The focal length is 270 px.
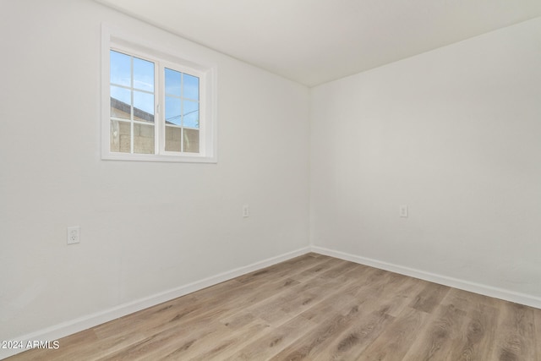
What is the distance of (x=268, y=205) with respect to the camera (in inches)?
126

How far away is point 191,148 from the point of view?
261 cm

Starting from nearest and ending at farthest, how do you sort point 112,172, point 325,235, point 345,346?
point 345,346
point 112,172
point 325,235

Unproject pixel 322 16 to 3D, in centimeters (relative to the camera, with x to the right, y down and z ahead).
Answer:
(41, -128, 209)

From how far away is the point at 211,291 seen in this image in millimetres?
2480

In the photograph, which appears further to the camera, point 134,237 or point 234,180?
point 234,180

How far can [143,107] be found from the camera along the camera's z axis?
7.50 feet

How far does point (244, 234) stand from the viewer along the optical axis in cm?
293

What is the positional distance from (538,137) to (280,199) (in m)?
2.43

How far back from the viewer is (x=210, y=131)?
2.64 metres

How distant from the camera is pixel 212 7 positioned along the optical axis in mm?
1979

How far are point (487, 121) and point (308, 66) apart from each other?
181 cm

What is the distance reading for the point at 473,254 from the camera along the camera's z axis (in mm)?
2447

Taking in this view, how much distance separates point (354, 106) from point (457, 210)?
158 centimetres

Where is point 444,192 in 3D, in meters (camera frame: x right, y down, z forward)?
(1.69, 0.11, 2.60)

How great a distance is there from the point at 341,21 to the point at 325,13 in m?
0.18

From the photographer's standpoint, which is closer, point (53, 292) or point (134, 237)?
point (53, 292)

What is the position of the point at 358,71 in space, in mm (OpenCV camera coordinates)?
(1048, -1294, 3176)

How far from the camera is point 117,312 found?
2018 mm

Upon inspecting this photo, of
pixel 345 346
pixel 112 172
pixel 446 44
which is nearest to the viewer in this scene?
pixel 345 346

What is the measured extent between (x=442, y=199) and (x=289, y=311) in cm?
182

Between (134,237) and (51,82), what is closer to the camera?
(51,82)

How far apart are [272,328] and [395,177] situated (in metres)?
2.03
